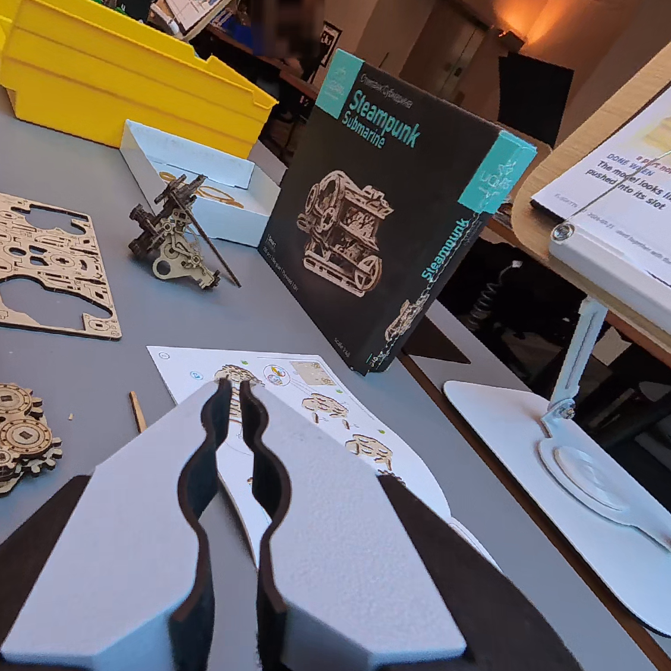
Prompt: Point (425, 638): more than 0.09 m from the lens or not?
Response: No

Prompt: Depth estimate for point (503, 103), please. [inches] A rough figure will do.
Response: 85 in

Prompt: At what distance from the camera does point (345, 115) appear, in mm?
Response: 416 mm

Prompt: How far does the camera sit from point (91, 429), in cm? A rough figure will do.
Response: 20 cm

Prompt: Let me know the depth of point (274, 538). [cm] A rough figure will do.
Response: 8 cm

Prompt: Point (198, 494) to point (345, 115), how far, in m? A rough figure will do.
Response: 0.38 m

